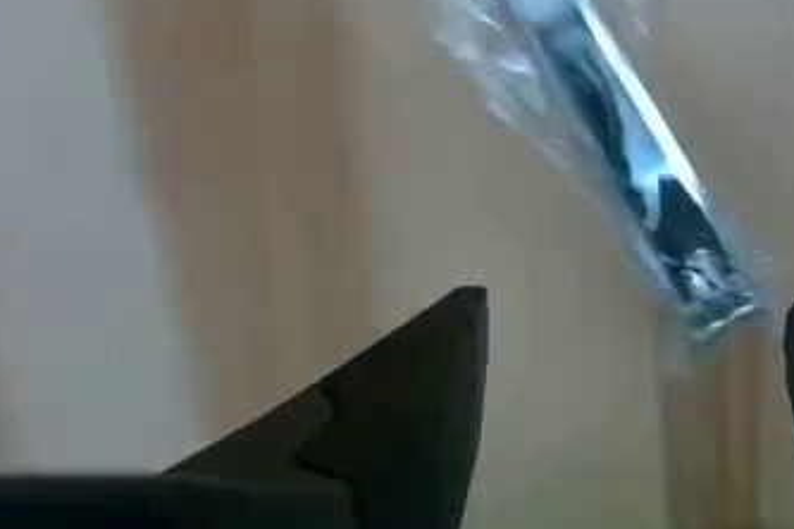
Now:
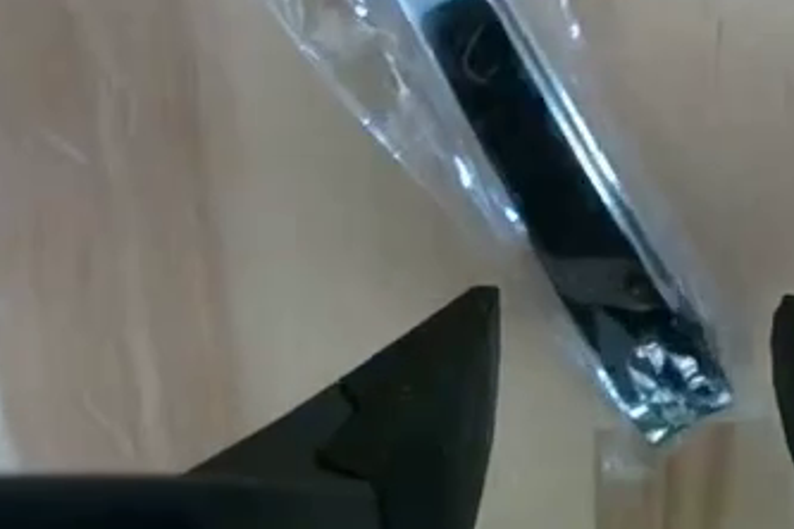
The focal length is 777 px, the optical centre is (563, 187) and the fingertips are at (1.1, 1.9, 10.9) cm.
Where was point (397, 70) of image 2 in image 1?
[512, 57]
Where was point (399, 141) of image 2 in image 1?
[512, 112]
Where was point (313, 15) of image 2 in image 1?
[450, 16]
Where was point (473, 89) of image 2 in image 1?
[571, 78]
